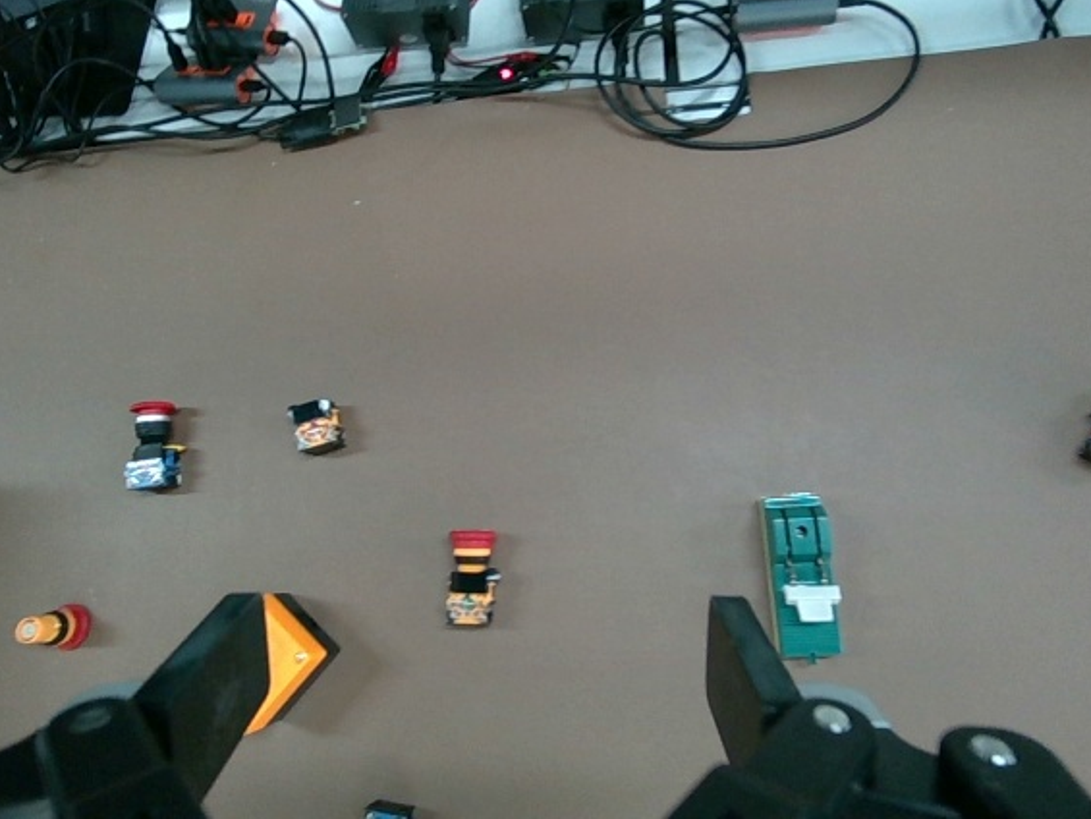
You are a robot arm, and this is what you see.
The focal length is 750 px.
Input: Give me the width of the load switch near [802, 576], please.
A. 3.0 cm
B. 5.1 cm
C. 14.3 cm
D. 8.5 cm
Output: B
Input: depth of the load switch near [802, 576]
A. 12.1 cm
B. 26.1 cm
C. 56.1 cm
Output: C
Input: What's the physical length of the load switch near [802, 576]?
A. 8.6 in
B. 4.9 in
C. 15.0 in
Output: B
